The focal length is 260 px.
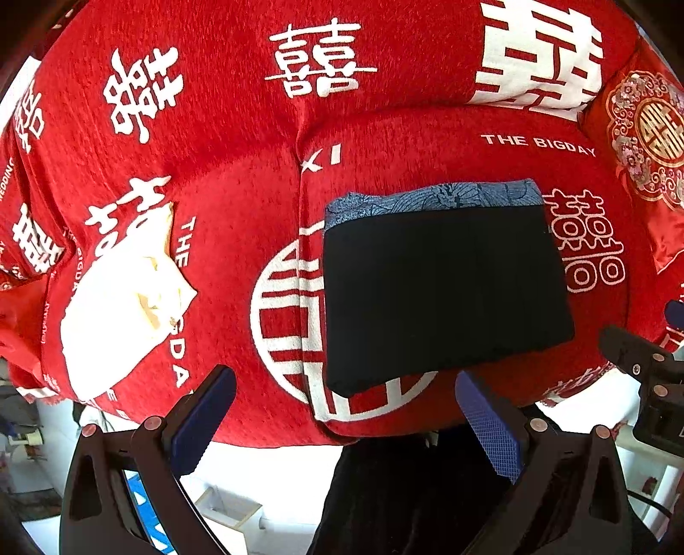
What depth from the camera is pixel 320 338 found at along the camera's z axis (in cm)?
32.7

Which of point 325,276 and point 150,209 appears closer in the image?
point 325,276

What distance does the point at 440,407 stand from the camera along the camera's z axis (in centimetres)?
28.8

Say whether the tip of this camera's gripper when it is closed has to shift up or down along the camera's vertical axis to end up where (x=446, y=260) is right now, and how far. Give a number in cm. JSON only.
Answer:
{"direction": "up", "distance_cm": 6.2}

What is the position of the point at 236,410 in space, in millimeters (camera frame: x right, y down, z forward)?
(-149, 166, 315)

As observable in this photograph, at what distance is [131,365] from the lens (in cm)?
34.4

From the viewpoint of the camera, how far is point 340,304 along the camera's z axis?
246 millimetres

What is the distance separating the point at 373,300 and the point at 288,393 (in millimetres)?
172

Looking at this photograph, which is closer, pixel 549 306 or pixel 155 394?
pixel 549 306

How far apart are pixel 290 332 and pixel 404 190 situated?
0.247 metres

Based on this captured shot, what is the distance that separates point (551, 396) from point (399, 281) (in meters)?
0.302

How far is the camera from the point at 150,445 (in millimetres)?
50

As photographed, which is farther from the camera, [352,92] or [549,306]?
[352,92]

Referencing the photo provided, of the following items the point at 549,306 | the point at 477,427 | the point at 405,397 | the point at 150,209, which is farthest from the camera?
the point at 150,209

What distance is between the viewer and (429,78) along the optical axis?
0.301 meters

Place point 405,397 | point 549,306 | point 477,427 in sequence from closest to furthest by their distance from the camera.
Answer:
point 477,427 < point 549,306 < point 405,397

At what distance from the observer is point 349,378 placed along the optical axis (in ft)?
0.763

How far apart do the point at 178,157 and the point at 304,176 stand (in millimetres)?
274

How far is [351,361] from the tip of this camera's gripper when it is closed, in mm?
108

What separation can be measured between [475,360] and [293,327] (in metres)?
0.221

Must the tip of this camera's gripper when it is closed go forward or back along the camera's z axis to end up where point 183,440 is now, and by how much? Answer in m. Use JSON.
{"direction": "back", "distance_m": 0.071}

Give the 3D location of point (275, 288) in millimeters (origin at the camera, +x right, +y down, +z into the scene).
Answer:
(-94, -2, 350)

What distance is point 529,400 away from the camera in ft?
0.888

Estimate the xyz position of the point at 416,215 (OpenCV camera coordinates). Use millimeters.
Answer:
(71, -73, 247)

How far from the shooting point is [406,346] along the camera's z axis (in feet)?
0.737

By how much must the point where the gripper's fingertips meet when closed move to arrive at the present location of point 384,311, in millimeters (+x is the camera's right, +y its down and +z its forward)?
(36, -15, 105)

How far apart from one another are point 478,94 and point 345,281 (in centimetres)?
40.7
